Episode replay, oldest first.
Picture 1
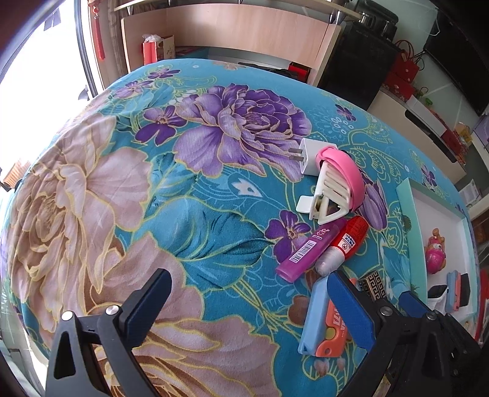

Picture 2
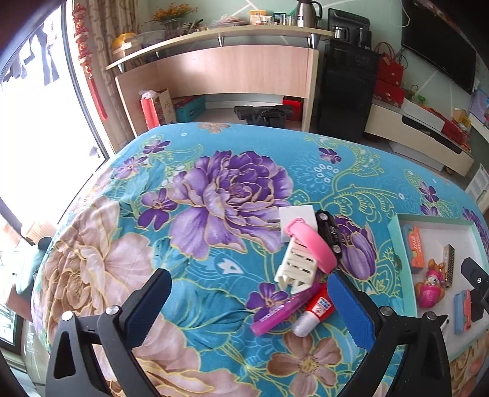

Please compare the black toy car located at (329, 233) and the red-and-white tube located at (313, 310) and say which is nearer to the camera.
the red-and-white tube

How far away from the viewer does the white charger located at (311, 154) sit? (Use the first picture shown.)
about 18.3 centimeters

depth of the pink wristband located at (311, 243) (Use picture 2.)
about 15.9 centimeters

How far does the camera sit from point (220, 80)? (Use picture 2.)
about 112.9 centimeters

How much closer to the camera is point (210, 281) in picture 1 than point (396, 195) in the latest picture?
12.2 centimeters

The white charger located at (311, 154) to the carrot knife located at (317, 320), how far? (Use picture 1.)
about 15.8 centimeters

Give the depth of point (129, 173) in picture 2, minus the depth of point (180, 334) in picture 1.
19.8 centimeters

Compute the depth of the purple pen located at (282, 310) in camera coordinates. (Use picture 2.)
about 16.0 centimeters

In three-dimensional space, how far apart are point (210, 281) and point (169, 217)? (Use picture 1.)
about 6.4 centimeters

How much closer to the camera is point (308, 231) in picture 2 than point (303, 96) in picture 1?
11.6 centimeters

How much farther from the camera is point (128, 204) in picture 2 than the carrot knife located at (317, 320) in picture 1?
13.3 centimeters

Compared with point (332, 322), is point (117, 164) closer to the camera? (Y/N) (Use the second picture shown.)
N

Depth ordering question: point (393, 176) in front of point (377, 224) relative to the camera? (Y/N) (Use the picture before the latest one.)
N

